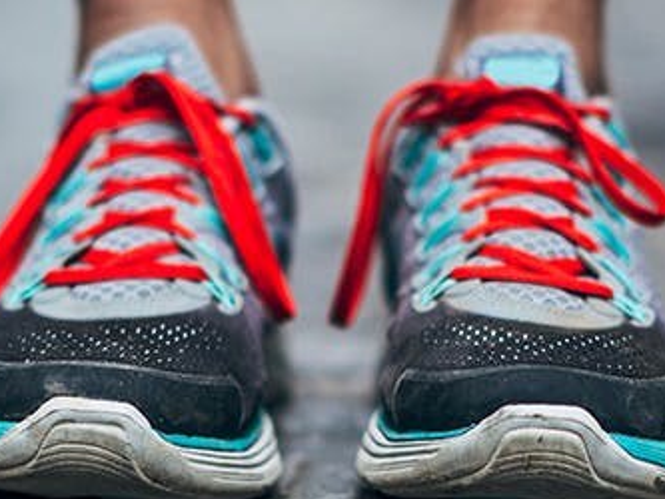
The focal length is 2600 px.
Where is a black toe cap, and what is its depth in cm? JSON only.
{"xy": [540, 370], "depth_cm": 75.4}
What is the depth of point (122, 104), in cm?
85.6
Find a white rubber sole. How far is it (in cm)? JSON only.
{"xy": [532, 462], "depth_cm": 73.5}
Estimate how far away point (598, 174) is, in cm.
84.0
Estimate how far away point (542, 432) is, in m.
0.735
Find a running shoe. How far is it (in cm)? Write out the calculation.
Pixel: (128, 298)
Edge pixels: (60, 494), (204, 62)
Apparent size = sqrt((204 - 60)^2 + (494 - 62)^2) = 455 px
Real size ≈ 13.8 cm
Depth = focal length * real size / apparent size = 2600 * 13.8 / 455 = 78.9 cm
